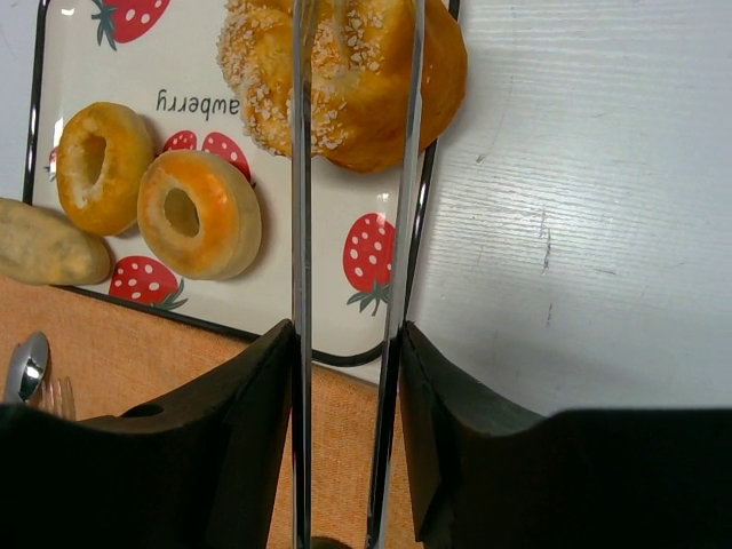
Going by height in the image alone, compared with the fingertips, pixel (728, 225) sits higher.
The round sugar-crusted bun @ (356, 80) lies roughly 11.5 cm from the fingertips.
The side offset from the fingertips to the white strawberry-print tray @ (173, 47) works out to 14.3 cm left.
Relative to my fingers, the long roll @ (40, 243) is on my left.
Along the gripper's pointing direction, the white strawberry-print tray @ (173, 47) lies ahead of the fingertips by 27.0 cm.
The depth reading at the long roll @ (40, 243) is 34.8 cm.
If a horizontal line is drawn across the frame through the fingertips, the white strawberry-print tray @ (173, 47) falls above it.
